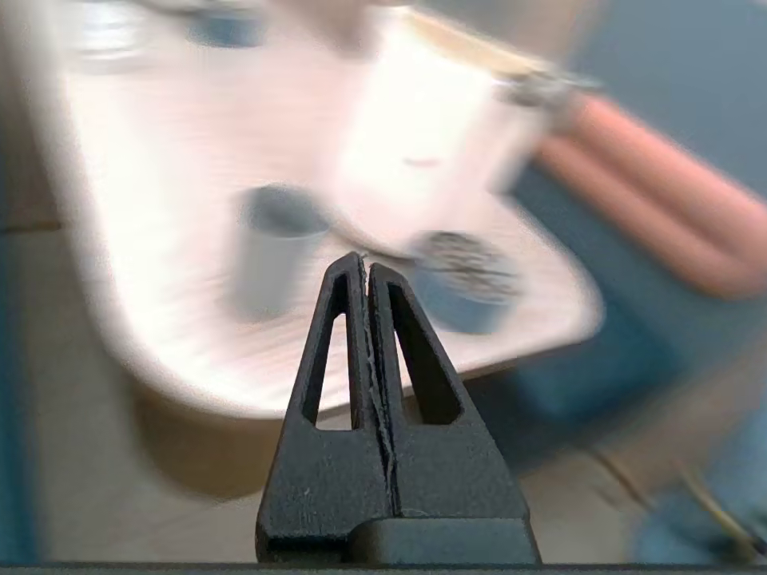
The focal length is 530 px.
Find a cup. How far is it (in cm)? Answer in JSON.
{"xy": [268, 238], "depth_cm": 44.5}
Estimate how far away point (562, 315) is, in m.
0.708
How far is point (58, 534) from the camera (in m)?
0.980
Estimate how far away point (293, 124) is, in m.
0.862
